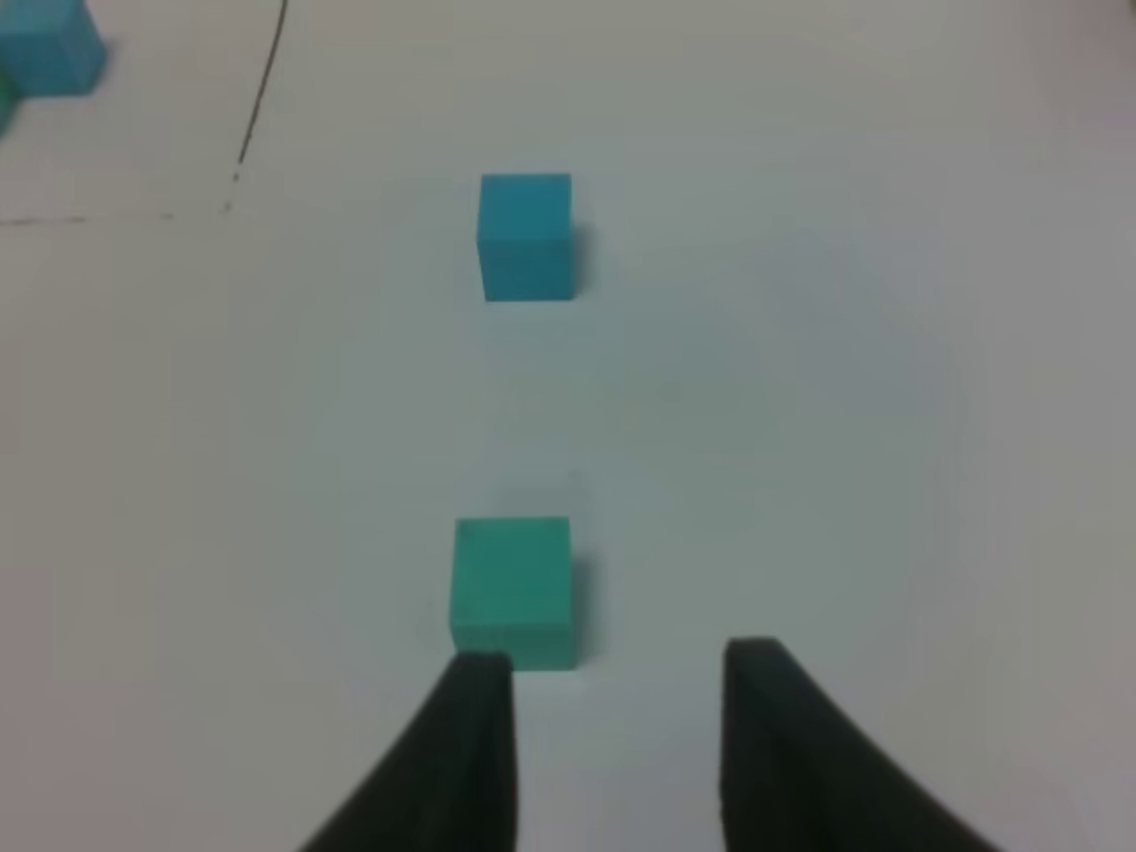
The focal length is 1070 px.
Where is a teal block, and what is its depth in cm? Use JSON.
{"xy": [512, 591], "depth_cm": 35.3}
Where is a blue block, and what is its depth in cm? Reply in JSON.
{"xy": [528, 236], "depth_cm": 45.2}
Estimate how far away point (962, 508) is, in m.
0.413
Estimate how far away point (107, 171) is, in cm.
55.0
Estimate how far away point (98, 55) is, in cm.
59.5
